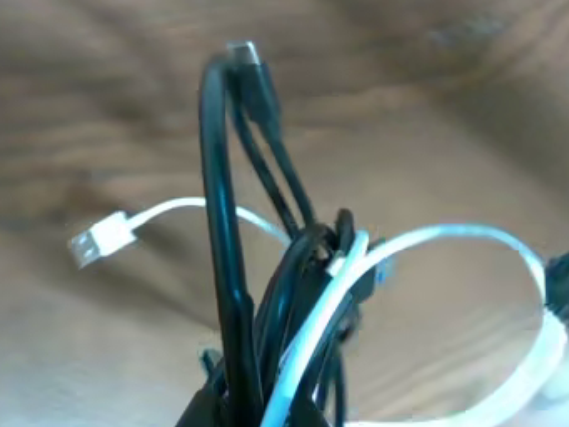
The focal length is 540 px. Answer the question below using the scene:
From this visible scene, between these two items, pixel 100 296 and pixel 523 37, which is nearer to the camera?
pixel 100 296

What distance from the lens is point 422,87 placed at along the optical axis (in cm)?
37.9

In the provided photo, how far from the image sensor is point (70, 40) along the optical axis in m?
0.270

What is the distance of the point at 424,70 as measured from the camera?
0.383 meters

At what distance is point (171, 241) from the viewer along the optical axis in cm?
27.4

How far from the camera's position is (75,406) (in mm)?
237

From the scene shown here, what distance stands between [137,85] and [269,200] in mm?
94

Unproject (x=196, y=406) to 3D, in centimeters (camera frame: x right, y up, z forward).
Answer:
(-1.4, -3.0, 8.4)

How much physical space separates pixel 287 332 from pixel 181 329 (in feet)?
0.582

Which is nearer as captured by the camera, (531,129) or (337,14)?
(337,14)

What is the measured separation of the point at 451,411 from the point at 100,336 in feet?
0.714

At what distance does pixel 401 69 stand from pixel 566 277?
0.249 meters

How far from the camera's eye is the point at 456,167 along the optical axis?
378 mm

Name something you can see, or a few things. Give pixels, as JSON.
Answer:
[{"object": "white cable", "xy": [479, 234]}, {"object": "black cable", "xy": [216, 180]}]

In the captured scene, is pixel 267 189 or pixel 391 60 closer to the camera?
pixel 267 189

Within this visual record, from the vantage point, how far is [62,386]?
0.236 metres

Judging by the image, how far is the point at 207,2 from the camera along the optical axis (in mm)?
312

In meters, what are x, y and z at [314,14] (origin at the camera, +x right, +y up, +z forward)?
(0.018, 0.126, 0.348)
